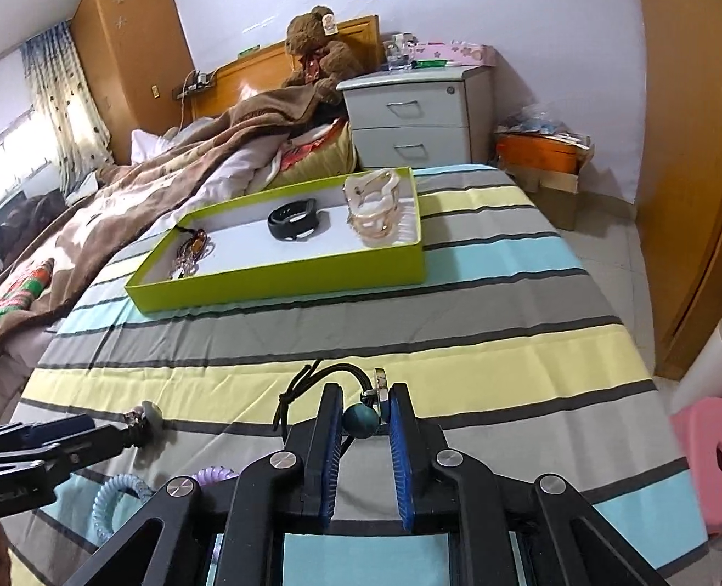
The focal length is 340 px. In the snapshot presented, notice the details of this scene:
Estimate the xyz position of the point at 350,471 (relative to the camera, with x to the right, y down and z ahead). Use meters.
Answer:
(-0.005, 0.083, 0.142)

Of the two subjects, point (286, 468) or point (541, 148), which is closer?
point (286, 468)

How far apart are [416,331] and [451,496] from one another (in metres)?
0.14

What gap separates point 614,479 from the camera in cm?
10.3

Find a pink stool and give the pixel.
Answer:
(715, 458)

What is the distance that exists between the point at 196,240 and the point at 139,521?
1.131 ft

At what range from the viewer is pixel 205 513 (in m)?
0.06

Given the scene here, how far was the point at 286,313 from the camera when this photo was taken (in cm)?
23.7

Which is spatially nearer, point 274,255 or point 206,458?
point 206,458

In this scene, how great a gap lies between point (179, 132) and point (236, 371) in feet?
6.48

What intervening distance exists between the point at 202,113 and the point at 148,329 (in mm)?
2133

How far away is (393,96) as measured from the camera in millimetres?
852

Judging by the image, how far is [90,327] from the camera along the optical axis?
0.949 feet

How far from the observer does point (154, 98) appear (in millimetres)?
1584

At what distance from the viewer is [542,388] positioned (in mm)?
151

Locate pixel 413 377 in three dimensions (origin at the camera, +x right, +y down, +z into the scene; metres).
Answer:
(0.028, 0.045, 0.175)

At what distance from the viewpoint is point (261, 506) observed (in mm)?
59

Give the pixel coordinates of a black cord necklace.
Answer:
[304, 386]
